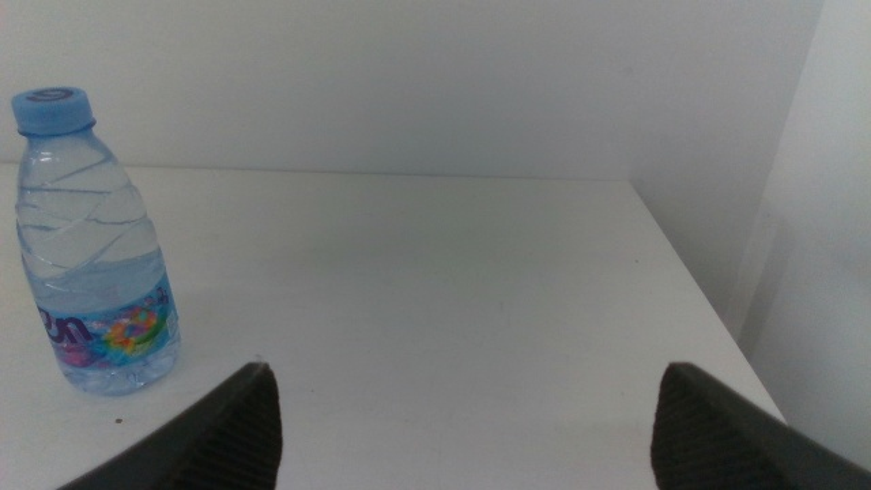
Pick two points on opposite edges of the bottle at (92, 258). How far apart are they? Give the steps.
Real span: about 16.4 cm
Edges: (40, 91), (133, 389)
Apparent span = sqrt((133 - 40)^2 + (389 - 91)^2) = 312 px
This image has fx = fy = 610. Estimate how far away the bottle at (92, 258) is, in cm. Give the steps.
Depth = focal length * real span / apparent span = 610 * 16.4 / 312 = 32.1 cm
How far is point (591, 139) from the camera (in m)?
0.628
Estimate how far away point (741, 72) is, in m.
0.596
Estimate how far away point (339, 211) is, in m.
0.571
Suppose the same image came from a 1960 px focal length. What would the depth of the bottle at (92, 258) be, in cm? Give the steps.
Depth = focal length * real span / apparent span = 1960 * 16.4 / 312 = 103.0 cm
